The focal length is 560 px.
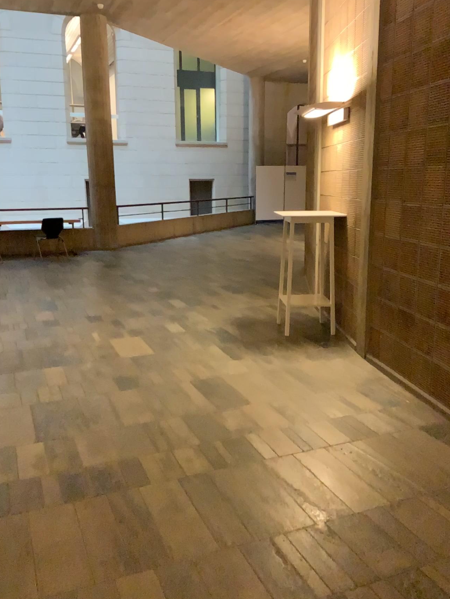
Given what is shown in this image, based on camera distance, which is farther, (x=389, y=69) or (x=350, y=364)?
(x=350, y=364)

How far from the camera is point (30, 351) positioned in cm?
493

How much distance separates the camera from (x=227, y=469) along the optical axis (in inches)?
116

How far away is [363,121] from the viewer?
4.48 m

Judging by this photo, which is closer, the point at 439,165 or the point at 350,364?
the point at 439,165

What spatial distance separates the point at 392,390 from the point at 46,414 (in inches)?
93.8

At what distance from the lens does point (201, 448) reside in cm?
317

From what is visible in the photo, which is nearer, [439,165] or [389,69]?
[439,165]

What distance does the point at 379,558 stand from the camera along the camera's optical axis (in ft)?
7.36

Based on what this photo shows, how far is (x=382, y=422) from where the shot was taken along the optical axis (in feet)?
11.4

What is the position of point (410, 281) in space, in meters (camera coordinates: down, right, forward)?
(-0.13, 1.30, 3.91)

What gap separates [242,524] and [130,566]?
0.53 meters

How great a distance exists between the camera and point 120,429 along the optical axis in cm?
340

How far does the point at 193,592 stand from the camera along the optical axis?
2.07 metres

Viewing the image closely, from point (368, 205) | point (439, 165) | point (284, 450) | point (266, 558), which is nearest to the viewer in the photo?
point (266, 558)

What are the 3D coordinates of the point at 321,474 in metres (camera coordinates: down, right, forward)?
(0.90, 0.50, 2.88)

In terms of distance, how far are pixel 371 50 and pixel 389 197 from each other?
1144mm

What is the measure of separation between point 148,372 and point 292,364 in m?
1.17

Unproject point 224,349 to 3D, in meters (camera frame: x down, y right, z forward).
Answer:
(0.44, 0.00, 4.95)

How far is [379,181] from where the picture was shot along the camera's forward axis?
4.31 m

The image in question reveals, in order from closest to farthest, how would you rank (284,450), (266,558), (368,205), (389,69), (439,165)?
(266,558)
(284,450)
(439,165)
(389,69)
(368,205)

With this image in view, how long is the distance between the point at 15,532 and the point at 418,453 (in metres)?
2.08

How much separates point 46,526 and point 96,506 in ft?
0.78
